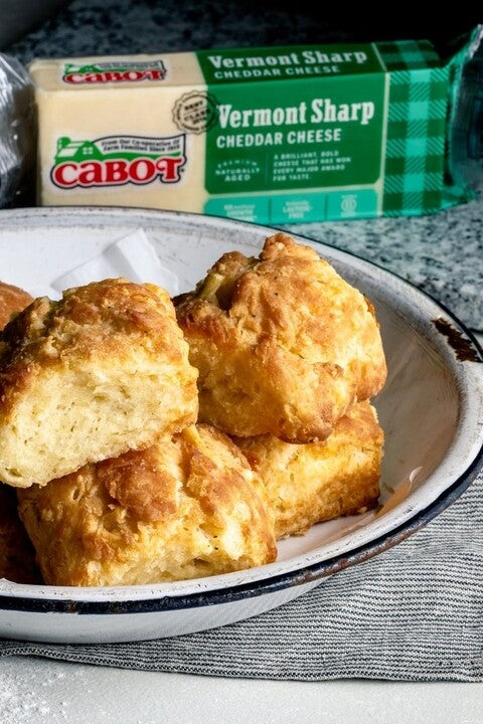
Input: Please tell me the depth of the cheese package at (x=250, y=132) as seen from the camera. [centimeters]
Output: Approximately 63.1cm.
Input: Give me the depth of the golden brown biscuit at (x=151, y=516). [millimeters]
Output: Roughly 454mm from the viewpoint.
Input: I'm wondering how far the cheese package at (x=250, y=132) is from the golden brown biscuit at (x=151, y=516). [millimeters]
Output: Roughly 212mm.
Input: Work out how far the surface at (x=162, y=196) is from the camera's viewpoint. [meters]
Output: 0.630m, roughly.
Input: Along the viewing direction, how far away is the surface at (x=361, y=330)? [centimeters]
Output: Approximately 48.7cm.
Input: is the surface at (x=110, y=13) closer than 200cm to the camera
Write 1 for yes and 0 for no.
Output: 1
